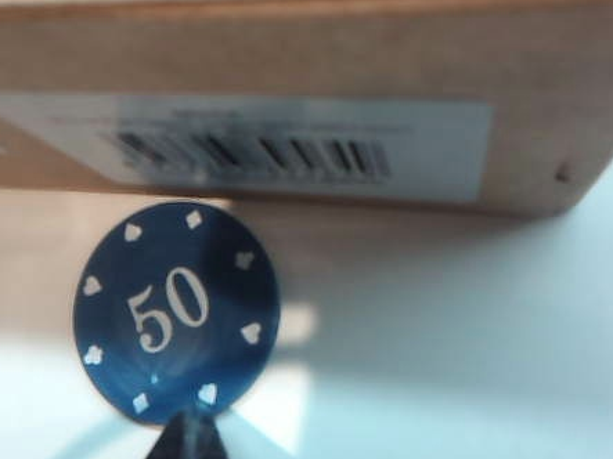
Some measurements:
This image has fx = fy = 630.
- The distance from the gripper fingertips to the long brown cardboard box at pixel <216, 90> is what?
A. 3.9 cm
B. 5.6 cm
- B
